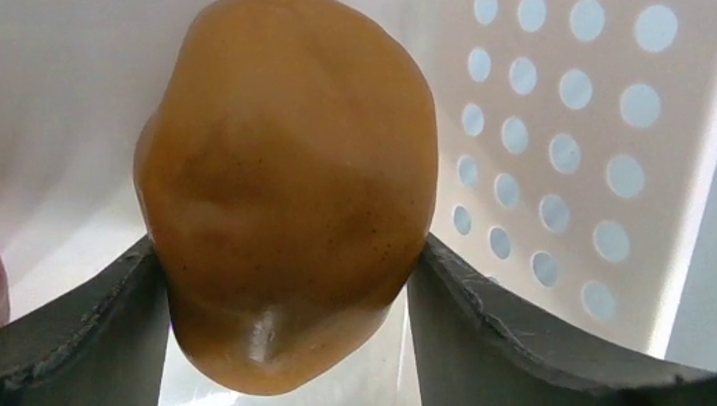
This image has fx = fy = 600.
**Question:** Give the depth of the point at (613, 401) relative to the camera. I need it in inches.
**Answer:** about 2.3 in

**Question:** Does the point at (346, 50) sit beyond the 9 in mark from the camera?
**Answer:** no

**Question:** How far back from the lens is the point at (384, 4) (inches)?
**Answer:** about 6.3 in

